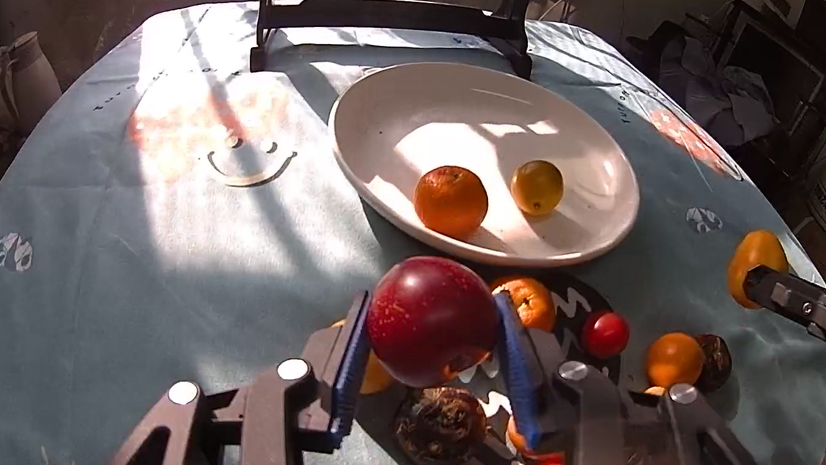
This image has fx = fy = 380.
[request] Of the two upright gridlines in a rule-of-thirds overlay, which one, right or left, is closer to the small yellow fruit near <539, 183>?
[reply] Right
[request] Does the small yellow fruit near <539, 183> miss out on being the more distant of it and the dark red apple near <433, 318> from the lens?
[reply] No
